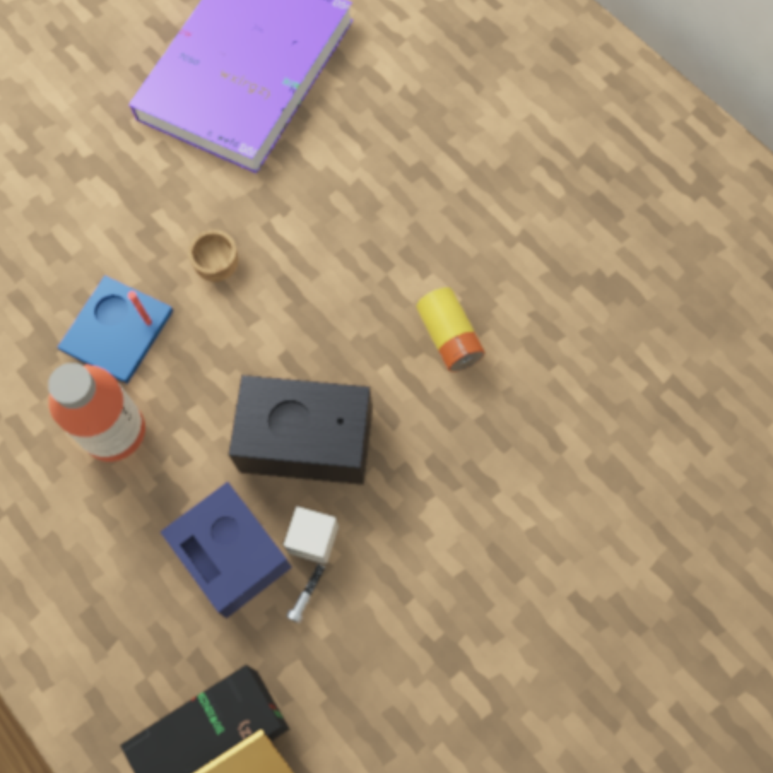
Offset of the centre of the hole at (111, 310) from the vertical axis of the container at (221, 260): 96 mm
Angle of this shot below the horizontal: 70°
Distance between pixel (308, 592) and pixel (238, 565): 58 mm
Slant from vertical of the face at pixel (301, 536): 90°
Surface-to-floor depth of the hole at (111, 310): 6 mm
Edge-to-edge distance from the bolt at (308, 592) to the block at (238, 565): 16 mm
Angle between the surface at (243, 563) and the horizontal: 0°
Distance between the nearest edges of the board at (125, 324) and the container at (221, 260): 36 mm
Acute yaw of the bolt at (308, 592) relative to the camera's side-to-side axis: 63°
